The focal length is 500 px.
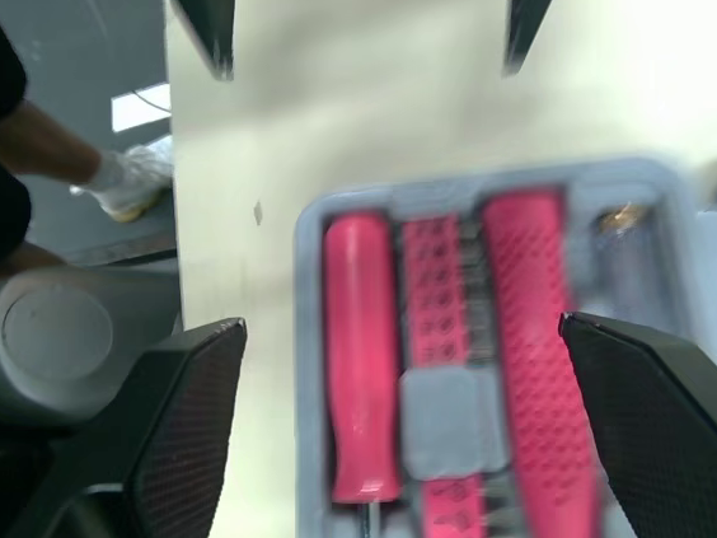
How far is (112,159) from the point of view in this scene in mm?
889

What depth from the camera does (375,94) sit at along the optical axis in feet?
0.624

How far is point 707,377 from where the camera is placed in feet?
0.217

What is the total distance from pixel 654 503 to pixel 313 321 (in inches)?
4.21

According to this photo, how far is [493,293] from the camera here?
14.6 centimetres

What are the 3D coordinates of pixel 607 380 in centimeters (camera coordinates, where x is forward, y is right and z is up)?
(8.3, 4.2, -1.9)

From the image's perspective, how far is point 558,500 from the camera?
0.409 ft

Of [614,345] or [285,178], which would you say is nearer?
[614,345]

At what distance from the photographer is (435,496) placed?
0.439 ft

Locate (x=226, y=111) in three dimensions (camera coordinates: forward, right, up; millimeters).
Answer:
(203, -54, 64)

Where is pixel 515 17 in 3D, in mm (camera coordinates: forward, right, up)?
(114, 36, 57)

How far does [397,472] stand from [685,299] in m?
0.093

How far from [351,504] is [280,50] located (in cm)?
17.3

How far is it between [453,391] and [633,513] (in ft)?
0.220

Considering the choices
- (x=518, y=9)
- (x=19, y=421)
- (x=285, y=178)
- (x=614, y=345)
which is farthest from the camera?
(x=19, y=421)

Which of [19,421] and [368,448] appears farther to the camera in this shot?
[19,421]

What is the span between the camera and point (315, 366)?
6.08 inches

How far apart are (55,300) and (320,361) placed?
189 millimetres

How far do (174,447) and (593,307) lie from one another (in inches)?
4.86

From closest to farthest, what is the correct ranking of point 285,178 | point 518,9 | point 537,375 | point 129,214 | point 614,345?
point 614,345 < point 518,9 < point 537,375 < point 285,178 < point 129,214

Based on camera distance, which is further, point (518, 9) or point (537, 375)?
point (537, 375)

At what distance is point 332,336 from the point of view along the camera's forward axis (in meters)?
0.155

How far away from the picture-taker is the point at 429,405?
141mm
